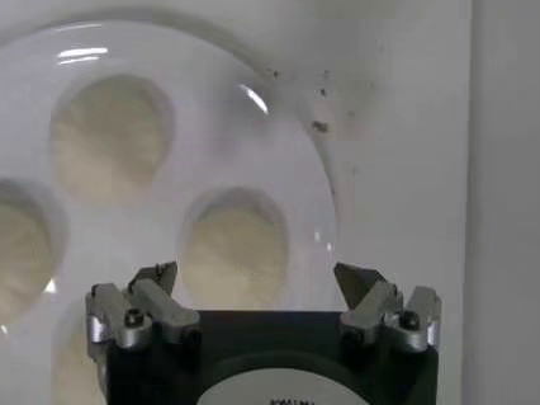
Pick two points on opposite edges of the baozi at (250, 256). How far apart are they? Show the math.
Physical size ≈ 8.1 cm
Edge pixels: (185, 256), (287, 256)
Size in the image = 287 − 185 = 102 px
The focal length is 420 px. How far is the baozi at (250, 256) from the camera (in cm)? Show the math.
Depth = focal length × physical size / size in the image = 420 × 8.1 / 102 = 33.4 cm
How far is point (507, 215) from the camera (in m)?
0.392
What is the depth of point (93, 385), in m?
0.301
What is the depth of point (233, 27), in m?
0.336
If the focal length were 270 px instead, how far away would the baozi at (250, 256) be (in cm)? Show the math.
Depth = focal length × physical size / size in the image = 270 × 8.1 / 102 = 21.4 cm
